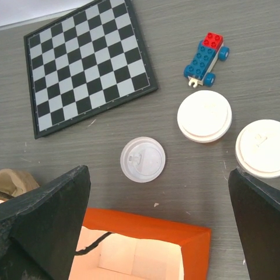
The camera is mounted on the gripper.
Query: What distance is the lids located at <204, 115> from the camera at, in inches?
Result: 16.1 in
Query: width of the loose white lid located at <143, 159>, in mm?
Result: 95 mm
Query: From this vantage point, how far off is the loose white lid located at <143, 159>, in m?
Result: 0.519 m
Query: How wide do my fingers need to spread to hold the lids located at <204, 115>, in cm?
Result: 8.8 cm
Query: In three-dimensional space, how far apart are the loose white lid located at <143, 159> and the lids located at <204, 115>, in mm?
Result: 173 mm
